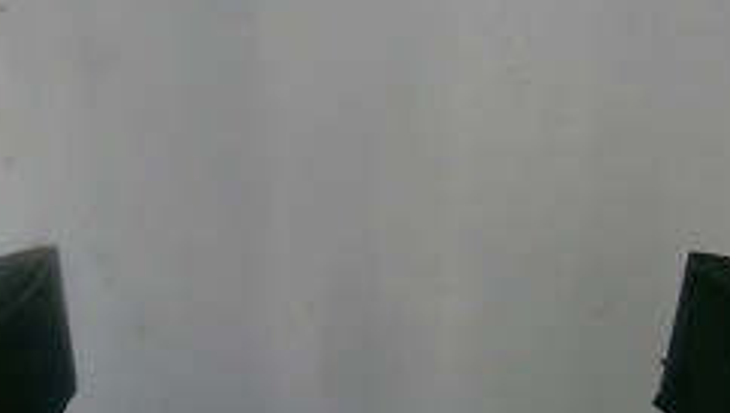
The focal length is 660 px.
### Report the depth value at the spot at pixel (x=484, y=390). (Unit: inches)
9.2 in

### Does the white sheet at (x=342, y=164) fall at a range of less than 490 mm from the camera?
yep

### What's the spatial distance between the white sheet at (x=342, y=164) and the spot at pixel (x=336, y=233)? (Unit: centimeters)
2.4 cm

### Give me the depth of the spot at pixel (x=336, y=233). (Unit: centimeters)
22.1 cm

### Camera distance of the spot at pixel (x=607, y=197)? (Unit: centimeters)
22.1 cm

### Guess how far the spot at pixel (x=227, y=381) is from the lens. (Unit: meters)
0.232 m

